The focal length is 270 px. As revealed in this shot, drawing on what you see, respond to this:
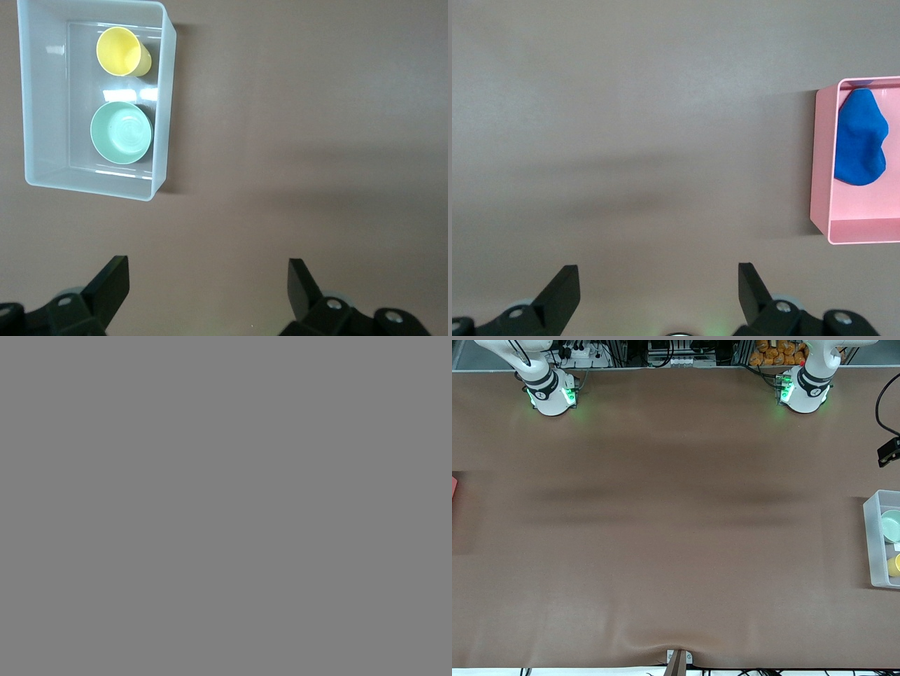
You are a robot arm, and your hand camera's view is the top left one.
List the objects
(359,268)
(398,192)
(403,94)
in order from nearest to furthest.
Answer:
(403,94) → (398,192) → (359,268)

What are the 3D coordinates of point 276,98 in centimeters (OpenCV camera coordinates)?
(9.6, -13.9, 52.0)

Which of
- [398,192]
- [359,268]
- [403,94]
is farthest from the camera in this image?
[359,268]

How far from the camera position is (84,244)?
61.8cm

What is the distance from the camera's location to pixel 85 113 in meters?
0.561

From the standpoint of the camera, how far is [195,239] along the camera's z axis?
59.2 cm

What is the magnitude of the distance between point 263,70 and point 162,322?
2.001 feet

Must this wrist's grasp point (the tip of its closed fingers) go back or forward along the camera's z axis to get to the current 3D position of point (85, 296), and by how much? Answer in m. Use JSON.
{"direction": "back", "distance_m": 0.050}

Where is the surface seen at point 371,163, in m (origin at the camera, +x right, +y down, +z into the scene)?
(0.284, -0.015, 0.527)

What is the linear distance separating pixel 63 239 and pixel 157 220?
233 mm

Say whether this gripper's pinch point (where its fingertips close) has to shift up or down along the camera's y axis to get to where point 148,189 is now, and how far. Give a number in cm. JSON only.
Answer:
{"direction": "up", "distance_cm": 2.6}

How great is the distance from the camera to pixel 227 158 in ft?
1.808

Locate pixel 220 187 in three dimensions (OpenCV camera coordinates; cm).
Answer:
(-1.1, 3.4, 56.4)

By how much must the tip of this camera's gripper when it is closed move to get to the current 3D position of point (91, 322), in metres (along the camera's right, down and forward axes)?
(-0.033, -0.014, -0.078)

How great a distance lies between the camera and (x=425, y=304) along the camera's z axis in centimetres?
57.5

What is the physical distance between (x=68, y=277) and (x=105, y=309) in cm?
63.7

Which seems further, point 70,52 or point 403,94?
point 70,52

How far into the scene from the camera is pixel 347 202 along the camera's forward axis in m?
0.546

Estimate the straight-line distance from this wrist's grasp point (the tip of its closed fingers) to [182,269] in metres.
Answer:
0.482

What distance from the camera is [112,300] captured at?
0.129 metres

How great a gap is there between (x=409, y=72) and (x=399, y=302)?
47.4 centimetres

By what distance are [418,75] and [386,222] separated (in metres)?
0.286

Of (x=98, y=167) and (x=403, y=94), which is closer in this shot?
(x=403, y=94)

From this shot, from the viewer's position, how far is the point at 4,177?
603mm

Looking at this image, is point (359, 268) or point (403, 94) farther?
point (359, 268)

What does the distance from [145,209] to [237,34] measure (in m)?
0.399

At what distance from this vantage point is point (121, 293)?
0.466 ft
